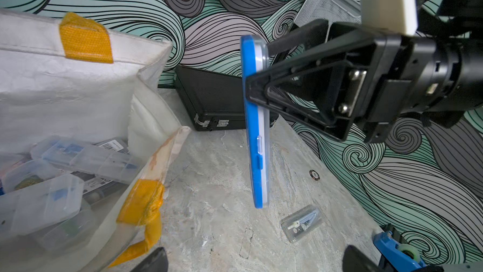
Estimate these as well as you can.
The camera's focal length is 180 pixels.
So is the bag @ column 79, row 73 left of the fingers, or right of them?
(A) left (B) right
(A)
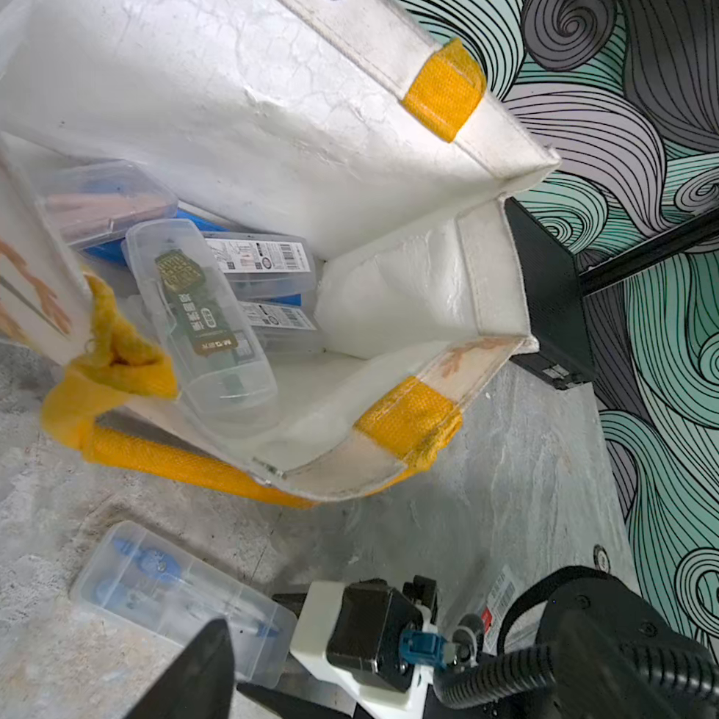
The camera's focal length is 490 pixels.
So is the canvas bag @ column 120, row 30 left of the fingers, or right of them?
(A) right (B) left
(B)
